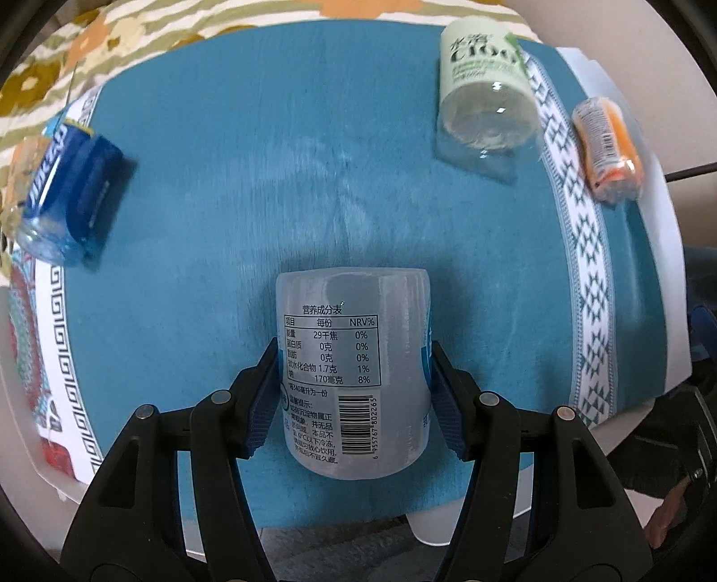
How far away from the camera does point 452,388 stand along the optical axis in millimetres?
83

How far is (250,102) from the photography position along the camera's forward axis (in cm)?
14.1

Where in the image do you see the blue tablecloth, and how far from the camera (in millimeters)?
(269, 201), 142 millimeters

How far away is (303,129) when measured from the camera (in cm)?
14.5

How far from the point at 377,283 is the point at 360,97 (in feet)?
0.467

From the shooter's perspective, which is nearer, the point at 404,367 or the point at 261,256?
the point at 404,367

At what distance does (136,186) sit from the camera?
13.2 cm

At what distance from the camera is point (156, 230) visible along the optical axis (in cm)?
13.4

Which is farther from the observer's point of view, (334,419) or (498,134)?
(498,134)

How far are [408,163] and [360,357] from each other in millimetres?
124

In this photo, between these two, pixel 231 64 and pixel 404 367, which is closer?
pixel 404 367

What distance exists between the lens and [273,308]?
14.1 cm

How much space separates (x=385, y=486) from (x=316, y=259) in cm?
14.7

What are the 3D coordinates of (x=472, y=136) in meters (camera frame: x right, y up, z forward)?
(0.068, 0.090, 0.135)

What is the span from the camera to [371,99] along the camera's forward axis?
0.490 feet

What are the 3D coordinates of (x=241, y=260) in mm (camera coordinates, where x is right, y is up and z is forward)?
(-63, 16, 140)

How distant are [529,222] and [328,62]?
18.2cm

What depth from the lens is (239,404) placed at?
0.241 feet

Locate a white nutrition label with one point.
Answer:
(354, 372)

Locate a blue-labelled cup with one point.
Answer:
(67, 188)
